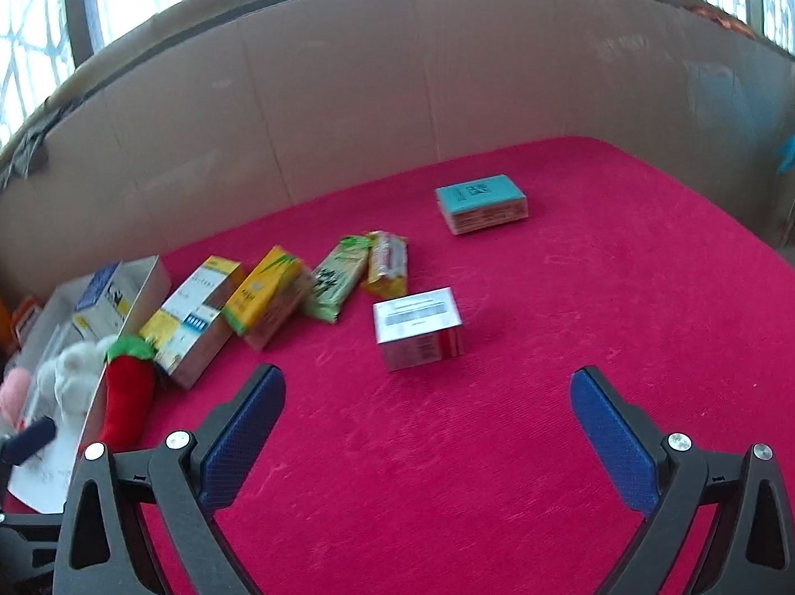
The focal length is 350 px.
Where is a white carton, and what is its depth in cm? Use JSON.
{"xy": [418, 328], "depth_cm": 20.0}
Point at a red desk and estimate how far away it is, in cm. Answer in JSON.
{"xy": [630, 328], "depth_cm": 20.8}
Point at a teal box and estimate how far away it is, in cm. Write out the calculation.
Location: (483, 204)
Opposite edges: (441, 213), (523, 193)
Span in pixels = √((523 - 441)² + (213 - 193)²) = 84 px
Actual span ≈ 7.9 cm
Distance = focal length × actual span / span in pixels = 350 × 7.9 / 84 = 32.9 cm
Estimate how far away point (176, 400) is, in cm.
20.8
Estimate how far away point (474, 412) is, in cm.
18.7
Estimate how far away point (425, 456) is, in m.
0.170
